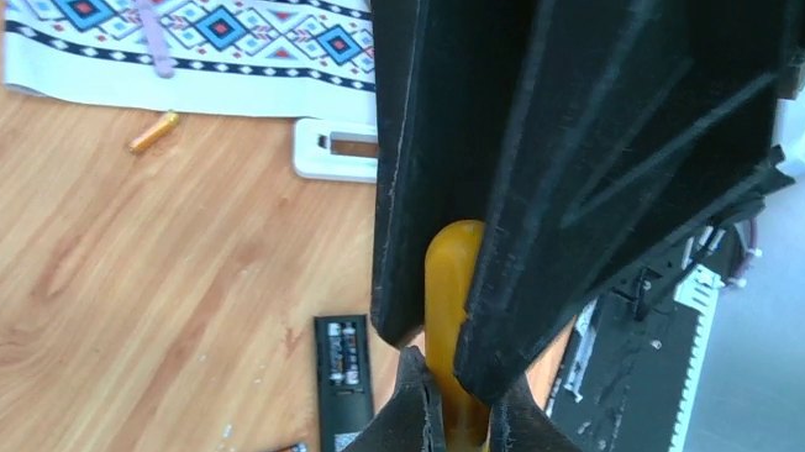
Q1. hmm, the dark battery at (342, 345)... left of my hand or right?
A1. That's left.

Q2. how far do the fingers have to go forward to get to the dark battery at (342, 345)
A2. 14.1 cm in the pointing direction.

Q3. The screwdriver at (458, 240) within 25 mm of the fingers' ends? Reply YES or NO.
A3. NO

